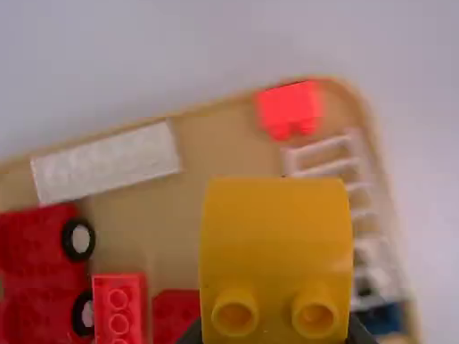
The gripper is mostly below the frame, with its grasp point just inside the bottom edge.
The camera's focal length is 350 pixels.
Operator: Shift the hand to face the yellow curved block: how much over and up or down?
Robot: Move 0.000 m right and 0.027 m up.
Operator: would 0.25 m of forward travel leave the gripper short of the red toy vehicle at (38, 249)
Robot: no
Operator: Need the left-right offset of the red toy vehicle at (38, 249) wrt the fingertips.
Robot: Roughly 0.142 m left.
